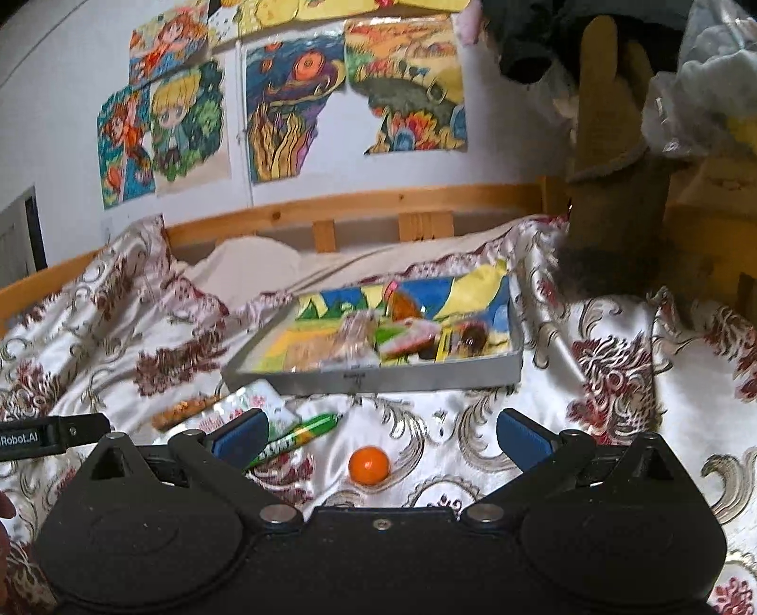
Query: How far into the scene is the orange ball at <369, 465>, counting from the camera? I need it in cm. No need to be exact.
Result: 27 centimeters.
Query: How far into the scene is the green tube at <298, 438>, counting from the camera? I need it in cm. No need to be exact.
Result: 31 centimeters.
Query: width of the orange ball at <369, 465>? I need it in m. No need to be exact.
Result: 0.04 meters.
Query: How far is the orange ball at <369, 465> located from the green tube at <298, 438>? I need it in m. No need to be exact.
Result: 0.08 meters.
